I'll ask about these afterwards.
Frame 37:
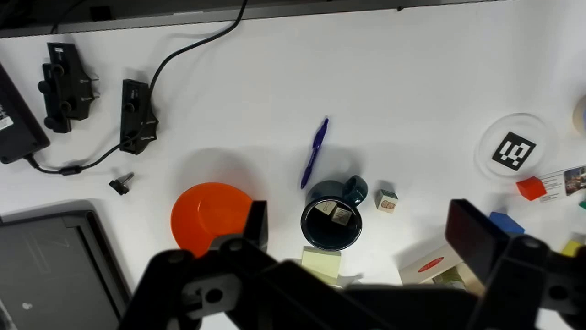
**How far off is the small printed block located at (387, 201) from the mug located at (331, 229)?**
From the mug located at (331, 229) to the small printed block located at (387, 201) it is 115 millimeters.

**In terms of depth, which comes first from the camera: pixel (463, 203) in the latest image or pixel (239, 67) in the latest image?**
Of pixel (463, 203) in the latest image and pixel (239, 67) in the latest image, the camera is closer to pixel (463, 203) in the latest image.

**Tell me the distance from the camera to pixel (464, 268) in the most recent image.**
The distance from the camera to pixel (464, 268) in the most recent image is 666 millimeters.

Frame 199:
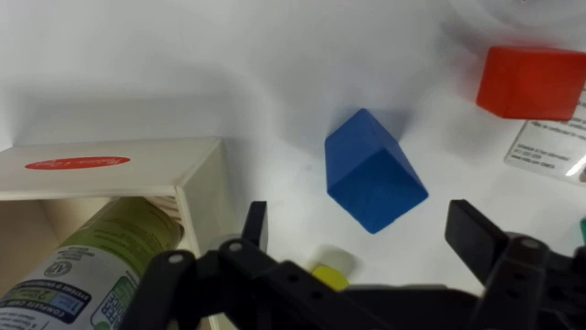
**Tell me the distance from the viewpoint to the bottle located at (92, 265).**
Relative to the camera, the bottle located at (92, 265) sits at a depth of 161 millimeters.

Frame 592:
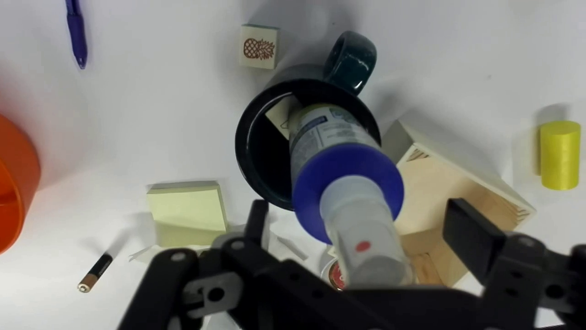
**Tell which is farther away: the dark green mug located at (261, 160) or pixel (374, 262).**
Measured from the camera, the farther of the dark green mug located at (261, 160) and pixel (374, 262) is the dark green mug located at (261, 160).

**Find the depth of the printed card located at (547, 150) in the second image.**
By my estimate, the printed card located at (547, 150) in the second image is 184 millimeters from the camera.

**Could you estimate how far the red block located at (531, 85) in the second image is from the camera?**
The red block located at (531, 85) in the second image has a depth from the camera of 142 millimeters.

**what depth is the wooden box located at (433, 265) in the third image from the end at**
Seen from the camera, the wooden box located at (433, 265) in the third image from the end lies at a depth of 649 millimeters.

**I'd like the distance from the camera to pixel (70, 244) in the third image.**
Measured from the camera, pixel (70, 244) in the third image is 407 millimeters away.

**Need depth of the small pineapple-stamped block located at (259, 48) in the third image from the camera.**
The image puts the small pineapple-stamped block located at (259, 48) in the third image at a depth of 270 millimeters.

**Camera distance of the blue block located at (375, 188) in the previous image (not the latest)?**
The camera sees the blue block located at (375, 188) in the previous image (not the latest) at a depth of 134 millimeters.

